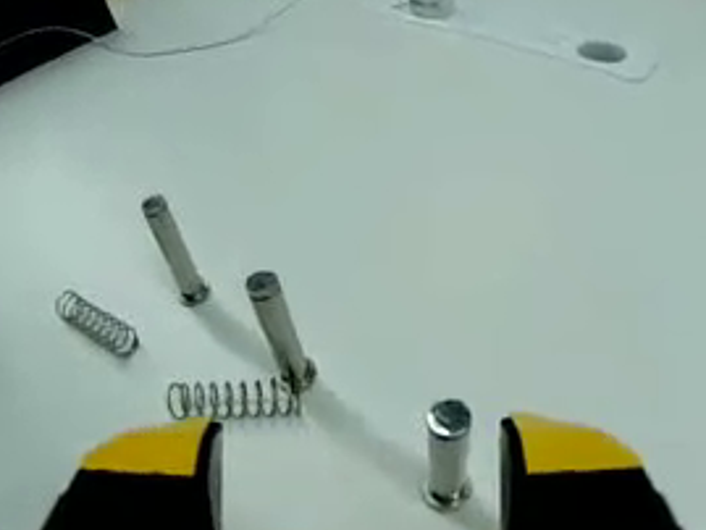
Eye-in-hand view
Which has the larger distance to the camera, the point at (38, 345) or the point at (670, 368)?
the point at (38, 345)
Give the depth of the point at (192, 111) relative to the camera. A rough figure will do. Don't use digits.
forty centimetres
Calculate the distance from the point at (670, 368) to the point at (192, 111). A rough figure will do. Don't use digits.
thirty-six centimetres
Depth estimate for the point at (513, 240), please. A rough figure will do. Don't use digits.
twenty-six centimetres
Out of the point at (64, 266) and the point at (452, 499), which is closer in?
the point at (452, 499)
The point at (633, 9) is how far from the camera? A rough figure will do. Don't use digits.
forty-five centimetres
